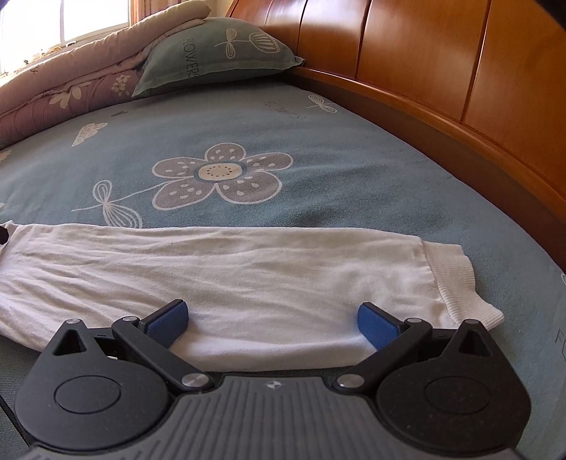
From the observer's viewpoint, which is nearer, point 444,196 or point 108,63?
point 444,196

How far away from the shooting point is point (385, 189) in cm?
25.0

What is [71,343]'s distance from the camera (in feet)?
0.218

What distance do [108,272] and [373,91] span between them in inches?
19.09

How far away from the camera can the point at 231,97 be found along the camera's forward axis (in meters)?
0.520

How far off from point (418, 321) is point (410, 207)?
177 millimetres

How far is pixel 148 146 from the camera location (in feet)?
1.068

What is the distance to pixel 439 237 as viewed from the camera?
0.200 metres

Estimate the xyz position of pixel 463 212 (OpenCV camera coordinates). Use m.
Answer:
(0.207, -0.033, 0.232)

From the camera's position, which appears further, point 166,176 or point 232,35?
point 232,35

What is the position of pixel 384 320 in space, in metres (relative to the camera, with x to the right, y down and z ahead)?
(0.048, 0.033, 0.103)

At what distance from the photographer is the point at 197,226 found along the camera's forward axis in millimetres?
205

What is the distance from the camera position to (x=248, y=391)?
0.054 meters

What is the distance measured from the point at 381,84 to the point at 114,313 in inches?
20.68

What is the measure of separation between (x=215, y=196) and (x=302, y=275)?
0.121 metres

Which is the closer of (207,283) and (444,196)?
(207,283)

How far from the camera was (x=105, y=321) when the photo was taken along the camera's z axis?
0.130 meters

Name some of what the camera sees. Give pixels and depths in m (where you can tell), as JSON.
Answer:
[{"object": "sleeve", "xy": [218, 269], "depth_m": 0.166}, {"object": "wooden headboard", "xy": [442, 71], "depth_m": 0.276}, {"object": "green pillow", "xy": [218, 53], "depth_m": 0.521}, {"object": "ribbed cuff", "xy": [457, 283], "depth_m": 0.143}, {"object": "sheet", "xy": [319, 148], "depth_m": 0.322}, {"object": "rolled pink floral quilt", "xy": [64, 92]}]
